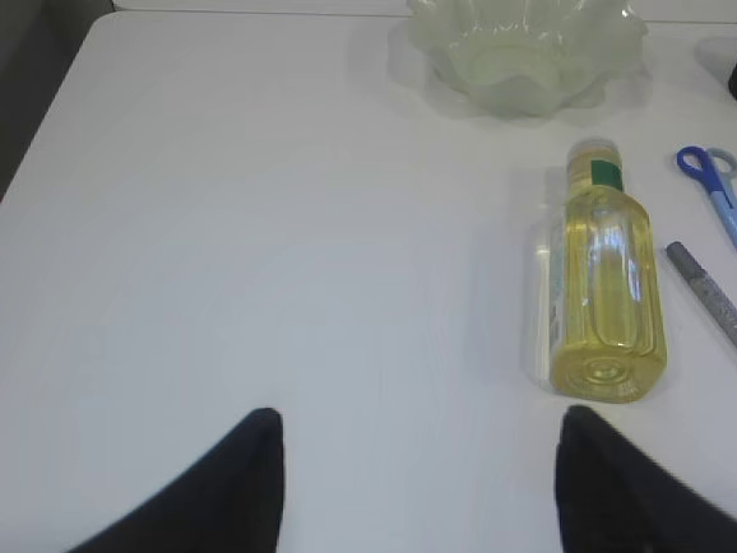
would the bottle @ 599,287 be more than 11cm across
Return a boolean. False
